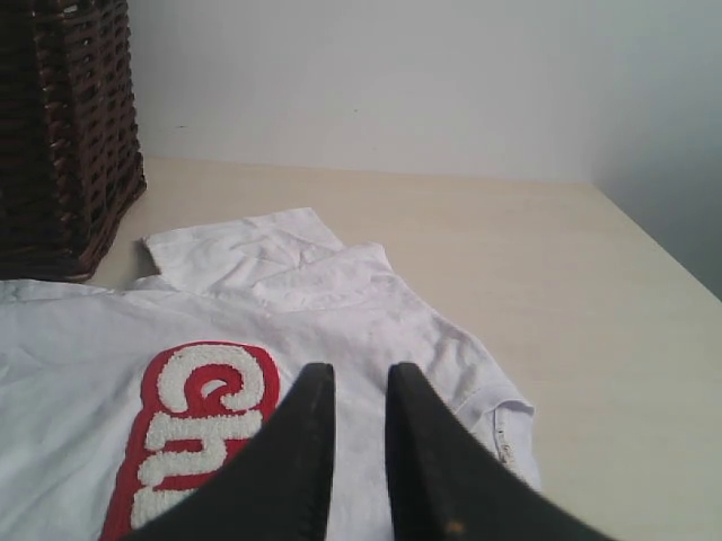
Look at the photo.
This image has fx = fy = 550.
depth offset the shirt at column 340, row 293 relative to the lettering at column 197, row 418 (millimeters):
126
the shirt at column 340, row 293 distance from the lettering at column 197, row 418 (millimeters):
159
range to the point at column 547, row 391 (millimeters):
377
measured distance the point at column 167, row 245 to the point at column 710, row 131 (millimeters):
612
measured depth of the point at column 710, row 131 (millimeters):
652
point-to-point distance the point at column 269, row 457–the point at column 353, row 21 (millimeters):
554
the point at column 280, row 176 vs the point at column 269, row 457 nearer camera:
point at column 269, row 457
